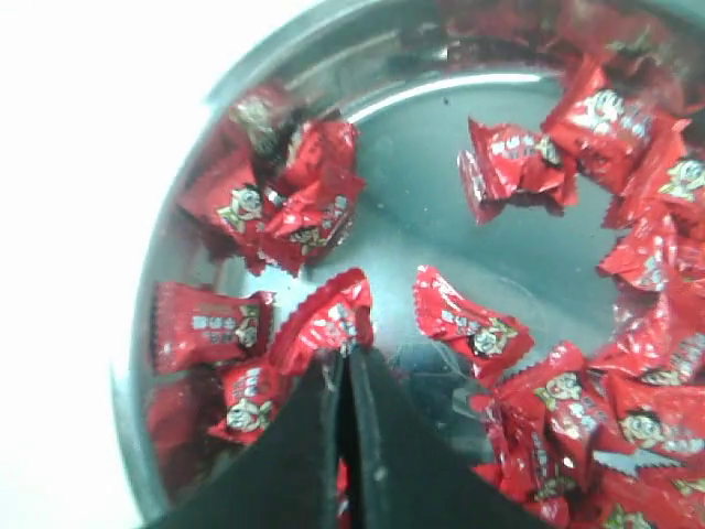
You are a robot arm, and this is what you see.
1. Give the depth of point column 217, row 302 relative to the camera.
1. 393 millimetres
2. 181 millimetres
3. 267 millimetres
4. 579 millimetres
2
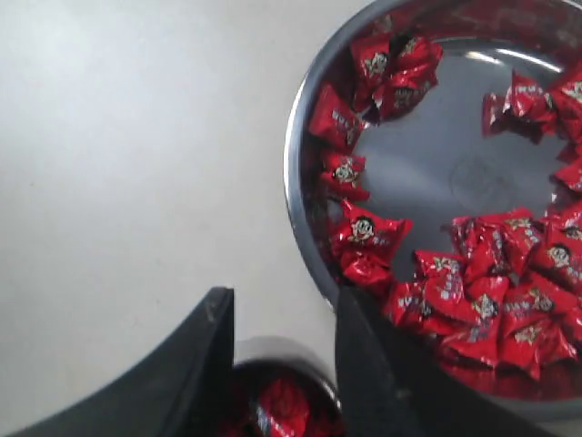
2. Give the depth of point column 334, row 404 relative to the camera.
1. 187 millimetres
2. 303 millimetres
1
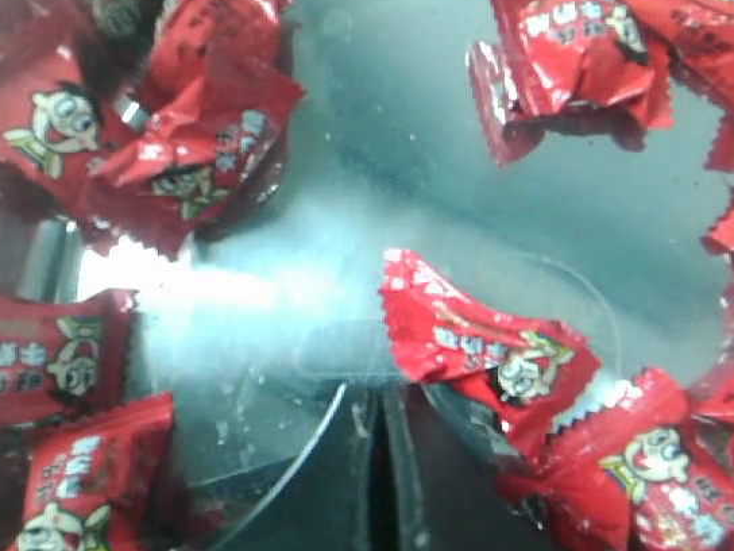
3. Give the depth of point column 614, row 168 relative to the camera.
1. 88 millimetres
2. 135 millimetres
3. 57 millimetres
2
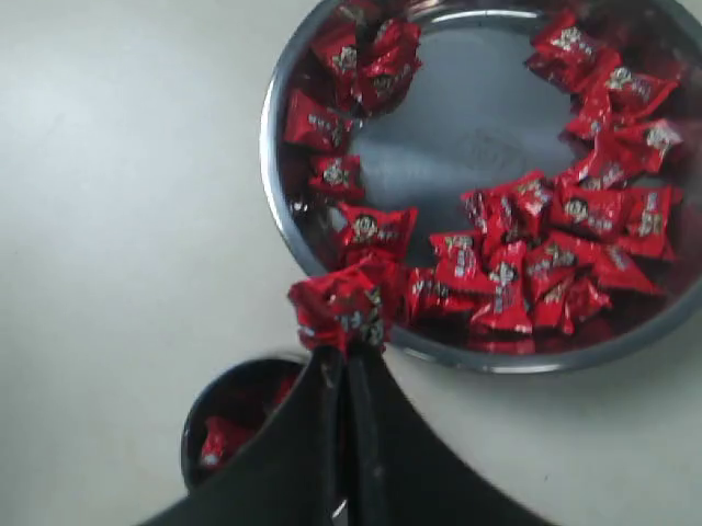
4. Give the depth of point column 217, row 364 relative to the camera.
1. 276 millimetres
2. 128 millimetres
1
